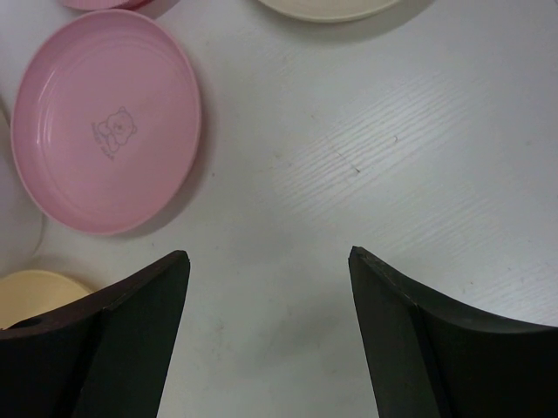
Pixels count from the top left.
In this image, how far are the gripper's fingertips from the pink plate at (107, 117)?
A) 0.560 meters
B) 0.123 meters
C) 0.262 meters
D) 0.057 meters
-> C
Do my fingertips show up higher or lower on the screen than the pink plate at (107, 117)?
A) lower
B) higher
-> A
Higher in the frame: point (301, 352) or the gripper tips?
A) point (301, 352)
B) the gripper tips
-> B
